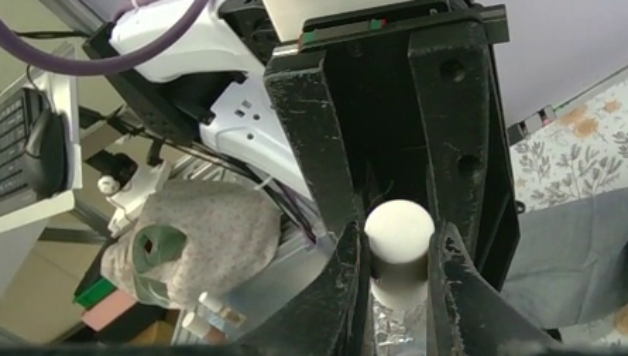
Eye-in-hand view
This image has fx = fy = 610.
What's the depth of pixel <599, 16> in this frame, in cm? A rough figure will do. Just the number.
73
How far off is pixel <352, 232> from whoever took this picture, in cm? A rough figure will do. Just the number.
13
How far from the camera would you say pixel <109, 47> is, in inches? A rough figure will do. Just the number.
20
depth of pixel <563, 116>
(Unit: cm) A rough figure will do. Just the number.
70
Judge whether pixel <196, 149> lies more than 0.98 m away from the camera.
No.
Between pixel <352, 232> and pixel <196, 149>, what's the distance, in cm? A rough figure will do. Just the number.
47
